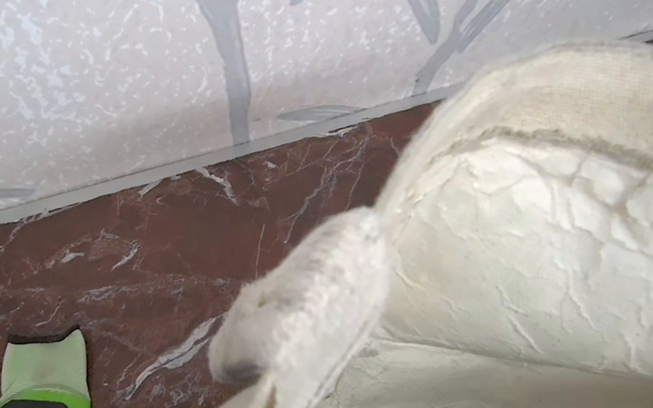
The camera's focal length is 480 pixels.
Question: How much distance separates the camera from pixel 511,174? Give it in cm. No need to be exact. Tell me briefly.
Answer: The camera is separated from pixel 511,174 by 18 cm.

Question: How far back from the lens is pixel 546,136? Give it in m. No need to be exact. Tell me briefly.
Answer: Measured from the camera, pixel 546,136 is 0.18 m away.

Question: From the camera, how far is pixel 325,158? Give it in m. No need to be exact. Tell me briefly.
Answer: The distance from the camera to pixel 325,158 is 0.52 m.

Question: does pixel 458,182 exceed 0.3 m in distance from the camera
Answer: no

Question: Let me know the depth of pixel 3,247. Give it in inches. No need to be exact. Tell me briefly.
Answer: Pixel 3,247 sits 17 in from the camera.

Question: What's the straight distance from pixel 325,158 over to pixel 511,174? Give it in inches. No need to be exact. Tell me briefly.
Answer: The distance separating pixel 325,158 and pixel 511,174 is roughly 14 in.

